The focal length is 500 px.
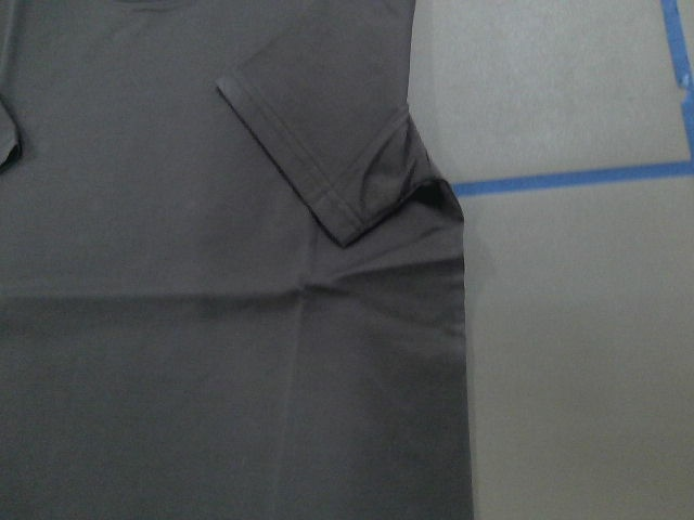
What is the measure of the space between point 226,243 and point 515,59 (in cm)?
24.2

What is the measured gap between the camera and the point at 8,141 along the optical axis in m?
0.427

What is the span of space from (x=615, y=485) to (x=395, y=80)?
295mm

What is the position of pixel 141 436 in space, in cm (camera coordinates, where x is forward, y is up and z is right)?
(34.7, -12.3, -14.3)

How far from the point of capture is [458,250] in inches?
12.93

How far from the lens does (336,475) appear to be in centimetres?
31.4

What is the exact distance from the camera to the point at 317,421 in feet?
1.063

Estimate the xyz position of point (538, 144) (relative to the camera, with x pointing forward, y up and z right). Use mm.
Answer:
(333, 76, 126)

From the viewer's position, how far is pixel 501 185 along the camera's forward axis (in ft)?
1.092

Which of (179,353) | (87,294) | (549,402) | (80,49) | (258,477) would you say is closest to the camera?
(549,402)

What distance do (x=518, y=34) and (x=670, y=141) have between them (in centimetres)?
12.4

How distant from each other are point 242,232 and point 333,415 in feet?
0.471

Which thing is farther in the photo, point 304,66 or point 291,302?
point 304,66

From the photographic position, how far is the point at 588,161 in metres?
0.324

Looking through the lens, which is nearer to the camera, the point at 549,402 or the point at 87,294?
the point at 549,402

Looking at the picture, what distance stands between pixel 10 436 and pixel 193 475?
5.89 inches

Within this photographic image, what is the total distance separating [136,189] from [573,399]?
13.44 inches

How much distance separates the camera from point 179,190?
38.2 centimetres

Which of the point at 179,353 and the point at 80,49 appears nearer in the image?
the point at 179,353

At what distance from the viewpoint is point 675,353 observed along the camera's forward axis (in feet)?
0.953

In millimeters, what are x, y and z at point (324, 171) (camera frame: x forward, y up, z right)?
(358, 62, -17)

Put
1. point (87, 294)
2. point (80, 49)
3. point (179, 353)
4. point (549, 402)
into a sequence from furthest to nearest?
point (80, 49), point (87, 294), point (179, 353), point (549, 402)

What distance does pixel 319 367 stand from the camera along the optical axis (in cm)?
33.1
